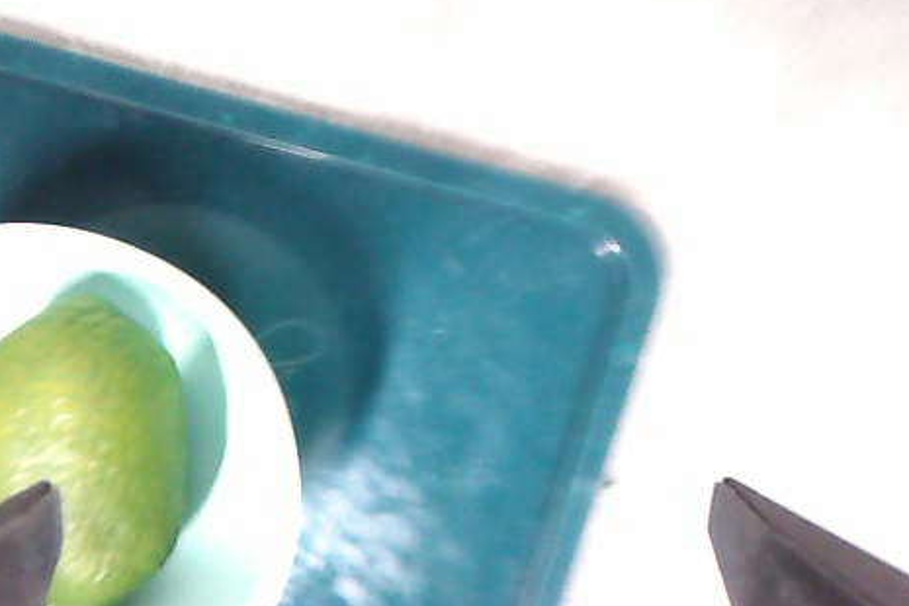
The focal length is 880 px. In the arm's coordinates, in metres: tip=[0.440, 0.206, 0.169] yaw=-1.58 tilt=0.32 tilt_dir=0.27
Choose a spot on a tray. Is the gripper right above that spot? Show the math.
Tray: at (450, 309)
Where the gripper would land: (426, 371)
Offset right in the picture ≈ 0.007 m
Offset up in the picture ≈ 0.018 m
Picture right, in the arm's axes = (cos(yaw), sin(yaw)) = (cos(-1.58), sin(-1.58)) = (-0.009, -1.000)
Picture up, in the arm's axes = (-sin(yaw), cos(yaw)) = (1.000, -0.009)
Move = offset right × picture right + offset up × picture up = 0.007 × (-0.009, -1.000) + 0.018 × (1.000, -0.009) = (0.018, -0.007) m
Goal = tip + move = (0.440, 0.206) + (0.018, -0.007) = (0.458, 0.199) m
Length of the move = √(0.018² + (-0.007)²) = 0.019 m
Lined up (within 0.02 m)? 0.019 < 0.02, so yes
